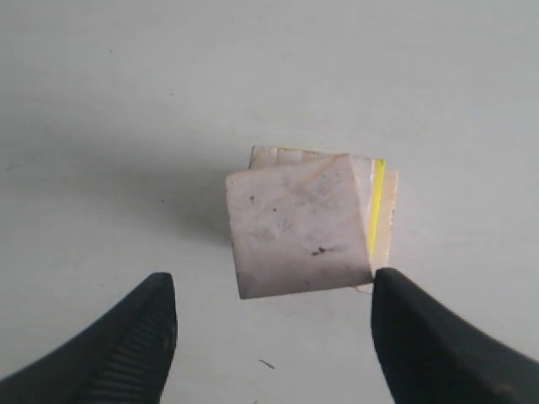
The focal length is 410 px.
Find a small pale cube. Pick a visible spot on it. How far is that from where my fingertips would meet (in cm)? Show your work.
Where the fingertips would meet: at (273, 302), depth ≈ 12.0 cm
Small pale cube: at (296, 226), depth ≈ 12.2 cm
Forward = object depth - fingertip depth = 12.2 - 12.0 = 0.2 cm
Right of the fingertips ≈ 0.7 cm
Down from the fingertips ≈ -2.2 cm
Distance = sqrt(forward^2 + right^2 + down^2) = sqrt(0.2^2 + 0.7^2 + (-2.2)^2) = 2.3 cm
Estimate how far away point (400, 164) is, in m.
0.341
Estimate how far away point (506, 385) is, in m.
0.064
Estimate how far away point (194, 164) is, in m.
0.378
